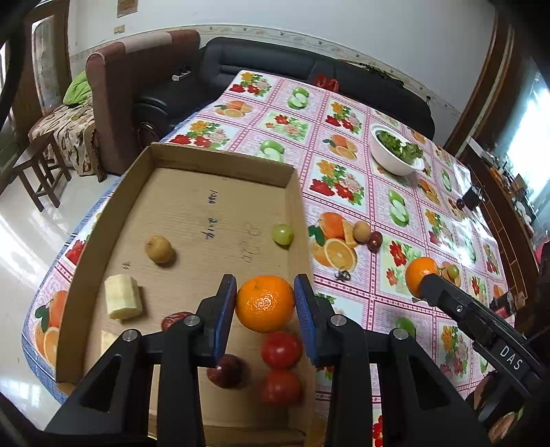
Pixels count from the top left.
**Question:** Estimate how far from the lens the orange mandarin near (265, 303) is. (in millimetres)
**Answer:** Somewhere near 108 millimetres.

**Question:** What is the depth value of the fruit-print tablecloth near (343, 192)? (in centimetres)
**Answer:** It's about 31.6 centimetres away.

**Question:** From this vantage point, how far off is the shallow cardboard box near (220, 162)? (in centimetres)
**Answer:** 26.6 centimetres.

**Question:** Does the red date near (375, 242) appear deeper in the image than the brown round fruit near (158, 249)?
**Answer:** yes

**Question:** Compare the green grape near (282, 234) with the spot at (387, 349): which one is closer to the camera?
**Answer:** Looks like the spot at (387, 349).

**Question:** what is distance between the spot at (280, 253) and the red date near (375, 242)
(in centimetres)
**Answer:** I'd say 13.1 centimetres.

